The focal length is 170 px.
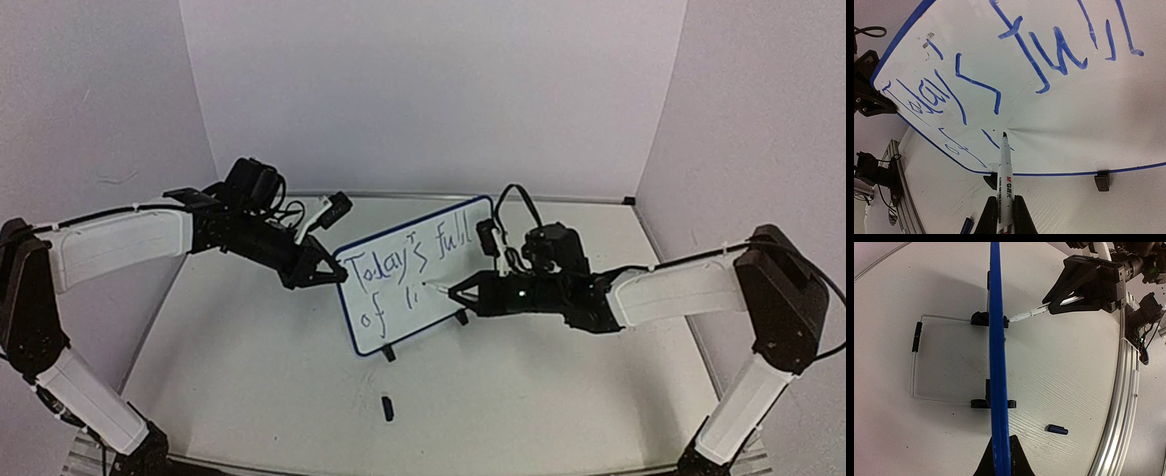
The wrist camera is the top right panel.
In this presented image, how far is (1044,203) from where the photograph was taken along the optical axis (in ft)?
0.66

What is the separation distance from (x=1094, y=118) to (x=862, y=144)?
2.539 ft

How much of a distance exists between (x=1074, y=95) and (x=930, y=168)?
400mm

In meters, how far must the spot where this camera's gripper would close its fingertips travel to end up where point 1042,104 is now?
0.07

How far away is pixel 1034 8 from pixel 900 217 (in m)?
0.55

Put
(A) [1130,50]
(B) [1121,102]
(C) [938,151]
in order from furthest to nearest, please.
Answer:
1. (C) [938,151]
2. (B) [1121,102]
3. (A) [1130,50]

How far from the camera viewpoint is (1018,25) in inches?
2.94

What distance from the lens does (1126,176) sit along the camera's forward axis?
6.16 inches

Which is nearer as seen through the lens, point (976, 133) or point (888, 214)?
point (976, 133)

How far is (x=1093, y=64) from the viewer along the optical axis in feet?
0.26

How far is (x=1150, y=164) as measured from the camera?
0.13m

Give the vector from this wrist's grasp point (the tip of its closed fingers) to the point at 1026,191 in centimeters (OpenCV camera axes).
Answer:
(2.6, 5.3, 13.0)

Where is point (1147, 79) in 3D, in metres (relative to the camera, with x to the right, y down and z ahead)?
(0.082, -0.022, 0.072)

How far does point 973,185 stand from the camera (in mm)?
284

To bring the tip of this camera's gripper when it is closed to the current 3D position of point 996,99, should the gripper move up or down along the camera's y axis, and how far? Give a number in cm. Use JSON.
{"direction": "up", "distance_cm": 6.5}

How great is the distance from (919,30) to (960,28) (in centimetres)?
3.1

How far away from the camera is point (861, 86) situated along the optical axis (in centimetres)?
15.3

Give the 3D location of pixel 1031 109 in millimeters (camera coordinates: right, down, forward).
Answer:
(18, -7, 118)

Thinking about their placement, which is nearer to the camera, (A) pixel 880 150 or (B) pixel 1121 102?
(B) pixel 1121 102

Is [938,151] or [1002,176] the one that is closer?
[1002,176]

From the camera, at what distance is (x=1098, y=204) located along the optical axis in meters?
0.16

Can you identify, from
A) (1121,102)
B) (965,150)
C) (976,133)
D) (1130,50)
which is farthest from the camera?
(965,150)

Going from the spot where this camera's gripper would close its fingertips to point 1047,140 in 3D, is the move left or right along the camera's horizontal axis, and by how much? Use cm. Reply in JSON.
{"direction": "right", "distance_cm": 3.3}

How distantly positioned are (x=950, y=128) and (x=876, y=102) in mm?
105

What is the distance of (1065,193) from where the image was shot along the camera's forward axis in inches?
7.56

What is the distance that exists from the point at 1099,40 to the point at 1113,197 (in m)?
0.18

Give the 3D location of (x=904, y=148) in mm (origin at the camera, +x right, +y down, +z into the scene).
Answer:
(-384, 113, 546)
